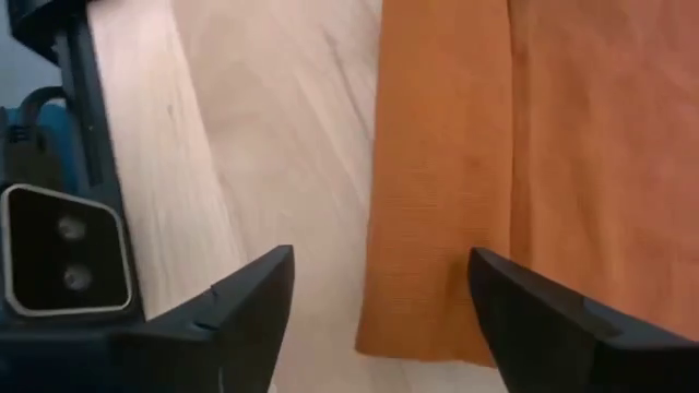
- Estimate the distance between the camera and the black frame rail at x=82, y=88.
1: 315mm
2: 181mm
- 2
- camera to the pale wooden tabletop at x=262, y=130 distance pls
1: 330mm
2: 164mm
- 2
- What is the distance between the camera and the surface at x=346, y=261?
1: 207mm
2: 298mm
3: 99mm
4: 143mm
- 4
- Is the gap between the camera and the surface at x=352, y=342 smaller than 300mm?
1: No
2: Yes
- 2
- Is the surface at x=572, y=372 more in the foreground than the surface at x=162, y=306?
1: No
2: Yes
- 2
- need distance the black frame rail at x=82, y=88 to the pale wooden tabletop at x=262, y=130
1: 148mm
2: 102mm
- 2
- How far is it from the surface at x=352, y=342 over to the surface at x=261, y=188?
1: 39mm
2: 74mm
- 2
- Of the surface at x=12, y=273 and the surface at x=261, y=188, which has the smaller depth?
1: the surface at x=12, y=273
2: the surface at x=261, y=188
- 1
